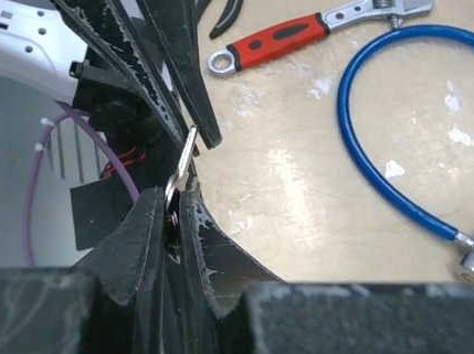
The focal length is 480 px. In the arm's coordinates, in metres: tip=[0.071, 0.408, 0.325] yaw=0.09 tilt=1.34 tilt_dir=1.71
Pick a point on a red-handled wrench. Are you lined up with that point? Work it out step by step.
Red-handled wrench: at (286, 36)
Going straight down, the gripper lands at: (253, 327)
Gap right in the picture ≈ 0.061 m
Gap up in the picture ≈ 0.283 m
Picture right, in the arm's axes = (cos(yaw), sin(yaw)) = (cos(0.09), sin(0.09)) = (0.996, 0.090)
Picture up, in the arm's axes = (-sin(yaw), cos(yaw)) = (-0.090, 0.996)
Move = gap right × picture right + gap up × picture up = 0.061 × (0.996, 0.090) + 0.283 × (-0.090, 0.996) = (0.035, 0.287) m
New position = tip + move = (0.071, 0.408) + (0.035, 0.287) = (0.106, 0.695) m
Length of the move = √(0.035² + 0.287²) = 0.289 m
Lined up (within 0.02 m)? 0.289 ≥ 0.02, so no
